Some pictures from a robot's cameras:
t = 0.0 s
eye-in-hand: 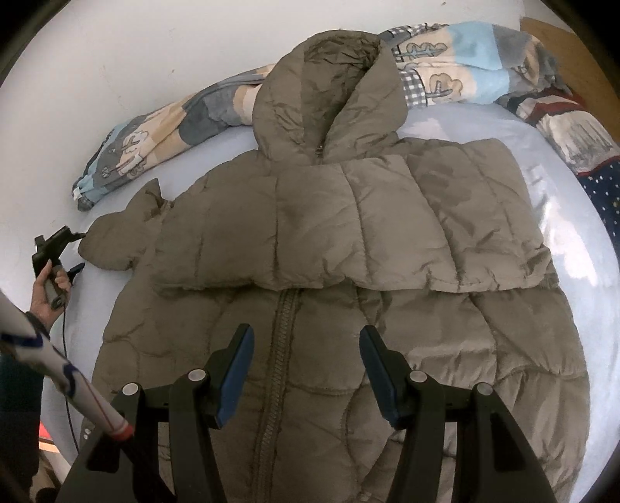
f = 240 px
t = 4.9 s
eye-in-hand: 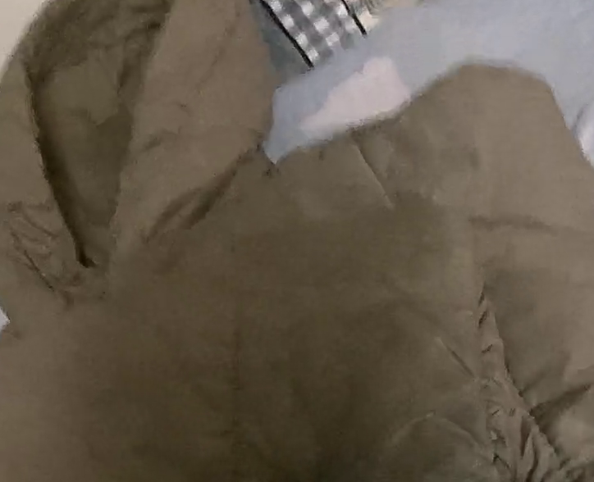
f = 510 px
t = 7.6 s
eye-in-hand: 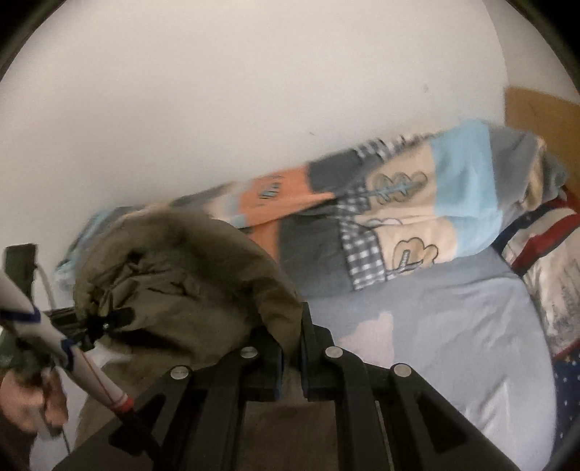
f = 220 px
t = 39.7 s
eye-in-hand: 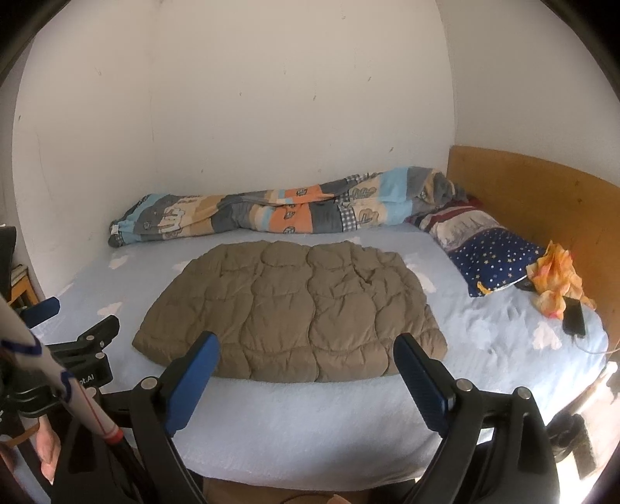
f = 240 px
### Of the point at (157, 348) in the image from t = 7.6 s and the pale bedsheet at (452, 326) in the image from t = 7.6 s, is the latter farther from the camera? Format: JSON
{"value": true}

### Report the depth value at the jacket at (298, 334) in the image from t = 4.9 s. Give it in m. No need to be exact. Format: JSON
{"value_m": 0.14}

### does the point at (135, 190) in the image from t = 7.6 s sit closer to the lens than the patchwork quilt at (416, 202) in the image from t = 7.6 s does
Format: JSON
{"value": false}

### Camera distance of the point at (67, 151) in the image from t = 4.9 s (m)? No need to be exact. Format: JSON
{"value_m": 0.37}

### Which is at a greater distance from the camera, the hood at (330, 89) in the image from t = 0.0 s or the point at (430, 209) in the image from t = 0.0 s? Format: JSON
{"value": "hood at (330, 89) in the image from t = 0.0 s"}

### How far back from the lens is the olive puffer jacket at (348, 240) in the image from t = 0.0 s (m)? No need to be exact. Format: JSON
{"value_m": 0.18}

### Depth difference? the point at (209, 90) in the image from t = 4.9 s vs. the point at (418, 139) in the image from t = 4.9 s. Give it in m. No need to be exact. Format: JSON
{"value_m": 0.13}

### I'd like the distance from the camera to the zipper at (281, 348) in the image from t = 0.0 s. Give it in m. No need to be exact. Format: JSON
{"value_m": 0.17}

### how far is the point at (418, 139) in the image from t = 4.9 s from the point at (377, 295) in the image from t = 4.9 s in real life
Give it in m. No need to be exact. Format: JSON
{"value_m": 0.08}

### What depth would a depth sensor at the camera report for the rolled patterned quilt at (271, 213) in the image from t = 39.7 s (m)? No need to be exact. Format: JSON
{"value_m": 0.96}

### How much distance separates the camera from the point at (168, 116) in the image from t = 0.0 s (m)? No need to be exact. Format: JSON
{"value_m": 0.55}

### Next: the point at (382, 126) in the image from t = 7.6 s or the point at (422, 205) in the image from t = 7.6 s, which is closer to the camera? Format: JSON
{"value": "point at (422, 205) in the image from t = 7.6 s"}

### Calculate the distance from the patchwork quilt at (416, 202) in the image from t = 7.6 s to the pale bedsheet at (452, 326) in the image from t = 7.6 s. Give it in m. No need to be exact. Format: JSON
{"value_m": 0.21}

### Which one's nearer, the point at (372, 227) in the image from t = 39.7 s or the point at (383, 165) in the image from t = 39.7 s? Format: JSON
{"value": "point at (372, 227) in the image from t = 39.7 s"}

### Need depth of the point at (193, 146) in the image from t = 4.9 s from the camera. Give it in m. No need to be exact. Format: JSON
{"value_m": 0.31}

